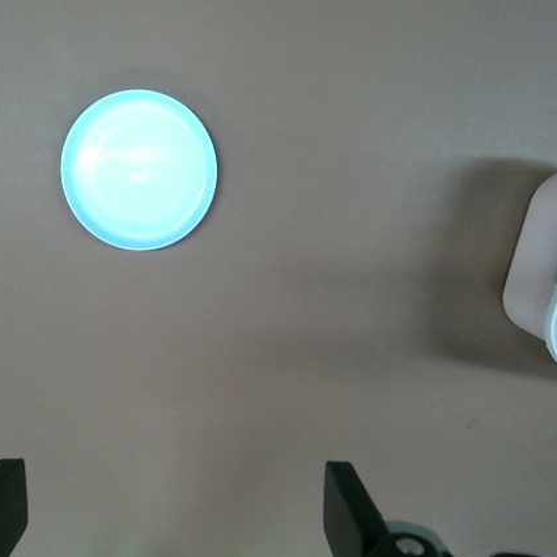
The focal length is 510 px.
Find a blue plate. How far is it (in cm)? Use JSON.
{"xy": [140, 169], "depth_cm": 60.4}
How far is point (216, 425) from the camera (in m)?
0.677
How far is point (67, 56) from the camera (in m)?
0.590
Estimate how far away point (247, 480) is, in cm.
69.2
